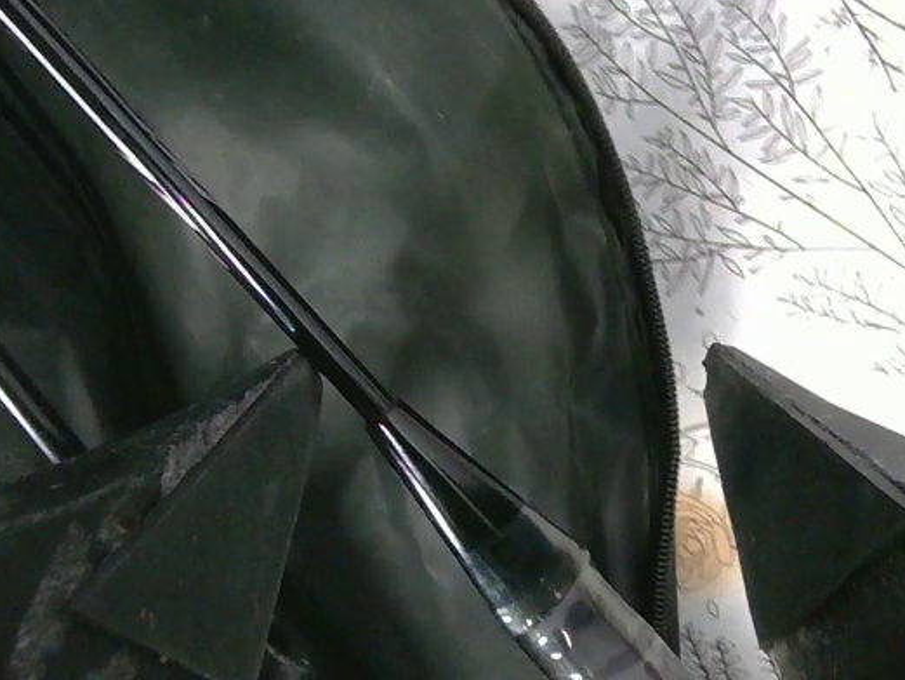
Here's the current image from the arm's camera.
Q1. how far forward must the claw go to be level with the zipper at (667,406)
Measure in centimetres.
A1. 1.4 centimetres more.

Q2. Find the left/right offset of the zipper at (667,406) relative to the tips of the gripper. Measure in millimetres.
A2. 40 millimetres right, more or less.

